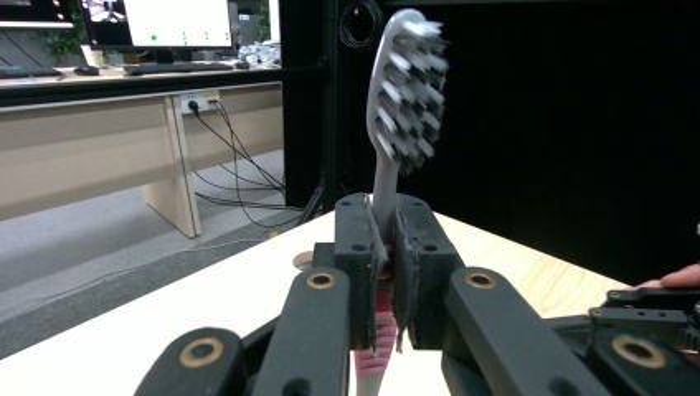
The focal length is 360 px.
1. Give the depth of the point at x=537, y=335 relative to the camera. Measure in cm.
5.6 cm
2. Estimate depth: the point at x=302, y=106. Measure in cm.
144.4 cm
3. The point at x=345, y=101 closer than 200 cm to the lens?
yep
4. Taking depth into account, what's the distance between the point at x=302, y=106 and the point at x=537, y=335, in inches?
57.4 in
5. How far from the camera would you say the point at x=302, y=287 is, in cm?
6.9 cm
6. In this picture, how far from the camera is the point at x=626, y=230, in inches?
39.6 in
